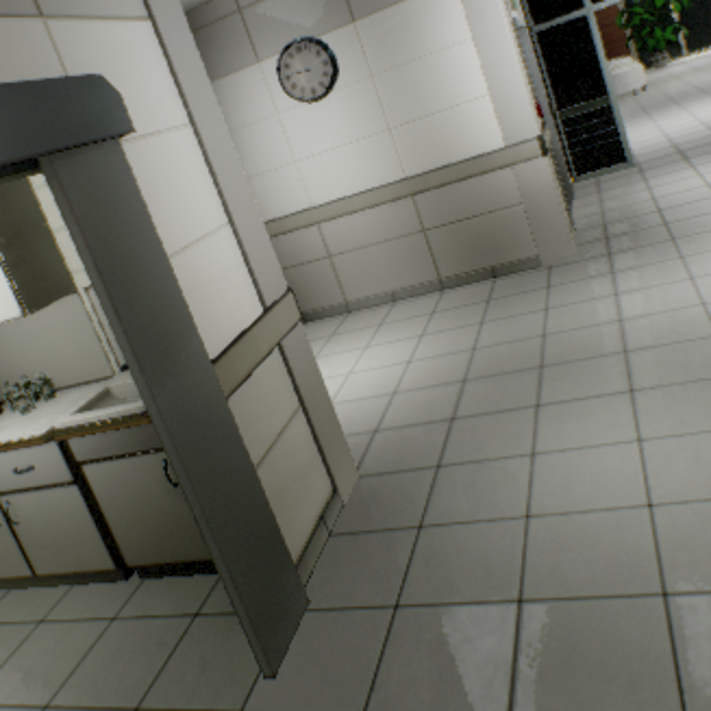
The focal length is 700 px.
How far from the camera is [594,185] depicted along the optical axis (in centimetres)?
857

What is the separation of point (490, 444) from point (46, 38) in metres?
2.89

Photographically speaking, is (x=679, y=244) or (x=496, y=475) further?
(x=679, y=244)

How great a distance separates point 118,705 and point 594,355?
3.17 metres

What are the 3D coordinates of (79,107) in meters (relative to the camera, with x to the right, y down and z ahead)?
(-0.95, -0.86, 2.25)

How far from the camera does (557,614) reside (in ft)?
8.84

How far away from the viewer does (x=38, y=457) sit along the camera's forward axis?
3600 mm

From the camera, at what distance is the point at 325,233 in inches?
268

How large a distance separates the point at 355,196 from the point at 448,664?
4662 mm

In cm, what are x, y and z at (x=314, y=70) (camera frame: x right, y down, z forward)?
(-38, -262, 607)

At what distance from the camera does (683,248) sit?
5.59 metres

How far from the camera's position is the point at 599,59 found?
27.4 feet

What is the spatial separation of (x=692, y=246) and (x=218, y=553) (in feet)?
15.0

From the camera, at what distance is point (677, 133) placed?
32.1ft

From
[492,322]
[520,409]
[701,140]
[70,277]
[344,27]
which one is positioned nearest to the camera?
[70,277]

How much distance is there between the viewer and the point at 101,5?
264cm

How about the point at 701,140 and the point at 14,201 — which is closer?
the point at 14,201

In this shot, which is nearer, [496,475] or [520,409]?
[496,475]

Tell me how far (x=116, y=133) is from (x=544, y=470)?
2.48m

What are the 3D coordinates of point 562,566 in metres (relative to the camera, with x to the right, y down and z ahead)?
(0.79, 0.79, 2.90)

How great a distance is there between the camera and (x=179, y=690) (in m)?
2.97

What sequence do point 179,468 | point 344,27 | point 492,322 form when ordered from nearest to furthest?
point 179,468
point 492,322
point 344,27

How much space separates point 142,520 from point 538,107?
5130 millimetres
